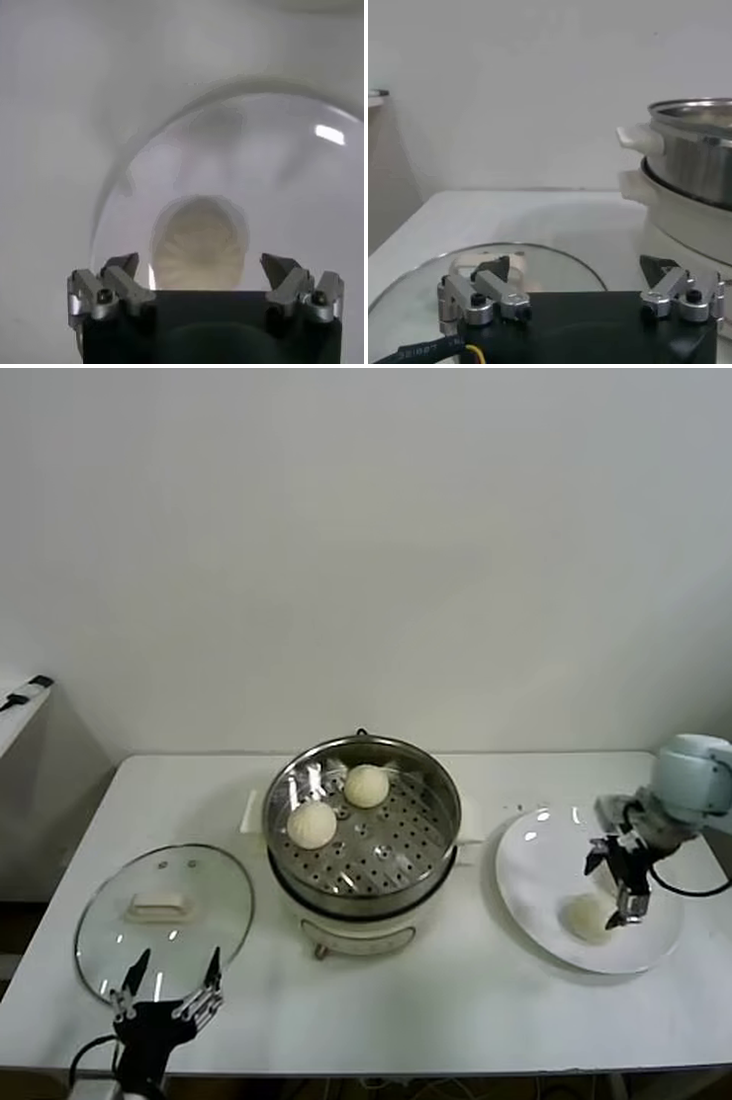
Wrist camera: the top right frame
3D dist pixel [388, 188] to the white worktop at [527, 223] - 37.3 centimeters
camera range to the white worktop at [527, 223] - 58.7 centimeters
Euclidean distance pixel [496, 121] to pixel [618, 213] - 31.3 centimeters
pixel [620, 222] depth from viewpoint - 58.3 centimeters
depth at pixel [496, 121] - 68.2 centimeters
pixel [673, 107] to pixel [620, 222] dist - 22.9 centimeters
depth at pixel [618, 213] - 61.4 centimeters
